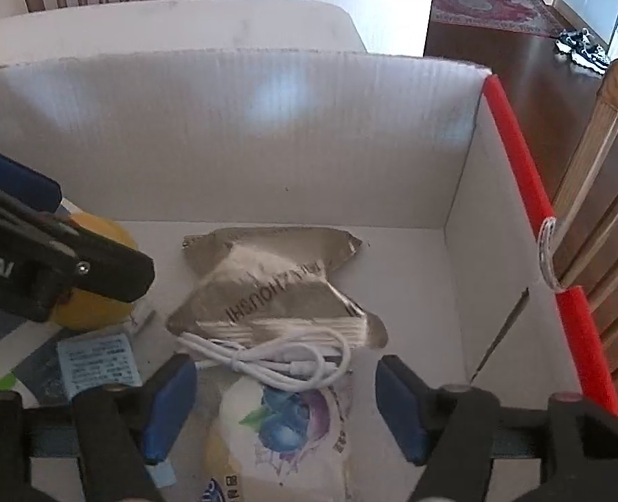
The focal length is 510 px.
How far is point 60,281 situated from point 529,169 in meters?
0.16

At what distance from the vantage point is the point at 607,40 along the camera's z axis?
79.65 inches

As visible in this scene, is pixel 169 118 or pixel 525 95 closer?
pixel 169 118

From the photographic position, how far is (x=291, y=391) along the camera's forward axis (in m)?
0.19

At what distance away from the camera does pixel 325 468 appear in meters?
0.17

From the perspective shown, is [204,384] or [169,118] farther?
[169,118]

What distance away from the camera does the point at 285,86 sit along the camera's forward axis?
0.23 m

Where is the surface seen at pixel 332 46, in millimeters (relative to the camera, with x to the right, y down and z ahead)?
(23, -187, 444)

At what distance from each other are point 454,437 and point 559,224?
2.063 feet

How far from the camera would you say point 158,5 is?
49.8 centimetres

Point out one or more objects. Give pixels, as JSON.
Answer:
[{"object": "cable", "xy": [278, 354]}]

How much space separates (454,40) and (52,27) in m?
1.96

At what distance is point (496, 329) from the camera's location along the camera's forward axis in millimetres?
201

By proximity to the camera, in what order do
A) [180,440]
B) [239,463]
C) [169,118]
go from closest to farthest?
[239,463] < [180,440] < [169,118]

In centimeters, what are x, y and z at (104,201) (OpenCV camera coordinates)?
(-11.9, -2.9, 28.1)

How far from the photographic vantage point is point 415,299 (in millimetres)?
264

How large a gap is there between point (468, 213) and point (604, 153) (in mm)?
409

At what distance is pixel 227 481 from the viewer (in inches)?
6.36
